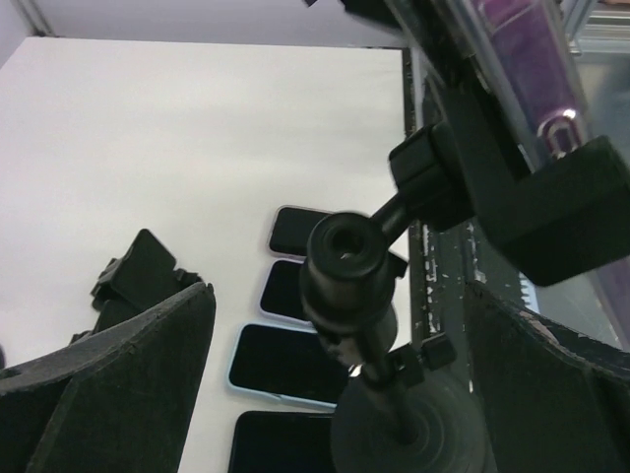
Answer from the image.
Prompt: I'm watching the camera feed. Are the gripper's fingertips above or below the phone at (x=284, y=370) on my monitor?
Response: Above

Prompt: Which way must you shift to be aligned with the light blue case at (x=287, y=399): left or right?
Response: Left

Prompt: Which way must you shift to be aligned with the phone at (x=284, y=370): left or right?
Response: Left

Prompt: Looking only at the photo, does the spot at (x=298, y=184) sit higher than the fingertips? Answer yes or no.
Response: Yes

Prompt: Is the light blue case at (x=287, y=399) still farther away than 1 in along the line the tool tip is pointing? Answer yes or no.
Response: Yes

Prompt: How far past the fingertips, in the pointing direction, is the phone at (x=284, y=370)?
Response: Around 9.5 cm

